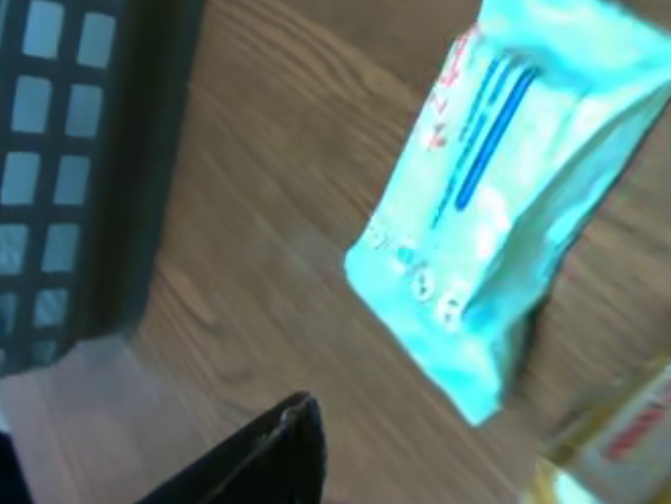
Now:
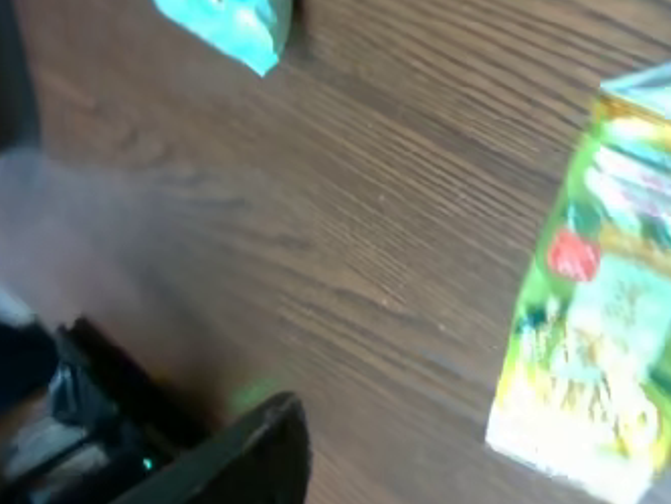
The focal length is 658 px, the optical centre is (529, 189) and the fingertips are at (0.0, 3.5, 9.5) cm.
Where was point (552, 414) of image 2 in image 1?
out of view
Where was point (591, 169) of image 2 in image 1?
out of view
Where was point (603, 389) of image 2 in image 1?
out of view
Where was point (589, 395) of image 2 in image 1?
out of view
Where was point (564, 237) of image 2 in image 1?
out of view
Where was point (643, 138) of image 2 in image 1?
out of view
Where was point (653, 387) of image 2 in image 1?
out of view
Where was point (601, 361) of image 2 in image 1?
out of view
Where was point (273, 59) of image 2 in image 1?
[494, 407]
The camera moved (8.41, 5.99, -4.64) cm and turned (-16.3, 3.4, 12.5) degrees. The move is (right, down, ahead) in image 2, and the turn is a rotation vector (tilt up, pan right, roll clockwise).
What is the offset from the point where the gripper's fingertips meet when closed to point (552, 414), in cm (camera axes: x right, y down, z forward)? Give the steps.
In image 1: out of view, so can't triangulate
Depth by eye ≈ 18.8 cm
Right of the camera = (x - centre x) · depth / focal length = (552 - 529) · 18.8 / 658 = 0.7 cm
Down from the camera = (y - centre y) · depth / focal length = (414 - 189) · 18.8 / 658 = 6.4 cm
From the fingertips = (right, down, depth) - fingertips = (0.7, 6.4, 18.8) - (0.0, 3.5, 9.5) = (0.7, 2.9, 9.3) cm
Between the fingers? no
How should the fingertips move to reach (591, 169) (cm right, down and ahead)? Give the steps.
In image 1: out of view, so can't triangulate
Depth by eye ≈ 15.0 cm
Right of the camera = (x - centre x) · depth / focal length = (591 - 529) · 15.0 / 658 = 1.4 cm
Down from the camera = (y - centre y) · depth / focal length = (169 - 189) · 15.0 / 658 = -0.5 cm
From the fingertips = (right, down, depth) - fingertips = (1.4, -0.5, 15.0) - (0.0, 3.5, 9.5) = (1.4, -4.0, 5.5) cm
Between the fingers? no
